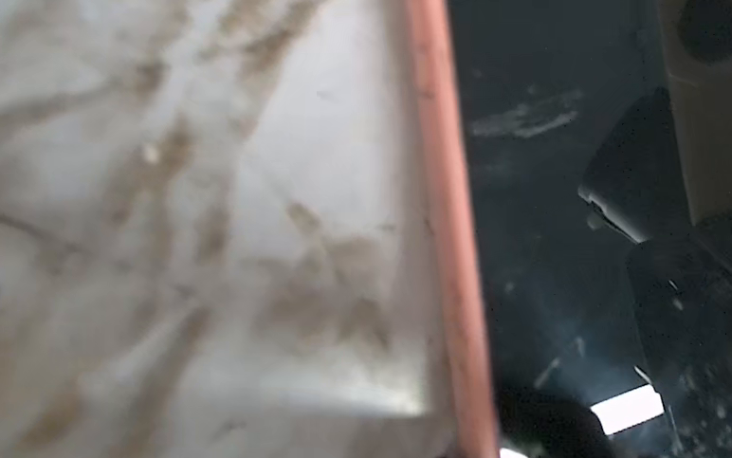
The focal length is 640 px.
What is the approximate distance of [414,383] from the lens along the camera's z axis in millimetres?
99

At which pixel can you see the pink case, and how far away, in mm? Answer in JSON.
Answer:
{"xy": [427, 88], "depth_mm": 90}

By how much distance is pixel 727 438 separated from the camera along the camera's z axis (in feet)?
0.362

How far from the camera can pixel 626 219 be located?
103 mm

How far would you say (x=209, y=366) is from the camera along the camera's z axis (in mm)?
90

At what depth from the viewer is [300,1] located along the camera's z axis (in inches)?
3.36

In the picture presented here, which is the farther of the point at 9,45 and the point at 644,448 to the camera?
the point at 644,448

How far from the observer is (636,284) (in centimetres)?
10.5

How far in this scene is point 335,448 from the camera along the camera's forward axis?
0.318ft

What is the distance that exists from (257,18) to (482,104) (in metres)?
0.033

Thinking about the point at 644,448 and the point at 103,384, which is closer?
the point at 103,384

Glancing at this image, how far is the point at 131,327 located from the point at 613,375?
0.071 meters

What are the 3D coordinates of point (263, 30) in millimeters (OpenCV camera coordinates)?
(-12, -23, 85)

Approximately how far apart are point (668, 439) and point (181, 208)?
0.086m

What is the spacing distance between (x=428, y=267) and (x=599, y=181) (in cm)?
3.2

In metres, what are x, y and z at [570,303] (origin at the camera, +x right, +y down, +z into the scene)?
(0.034, 0.012, 0.103)

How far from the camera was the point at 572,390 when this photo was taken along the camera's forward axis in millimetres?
105
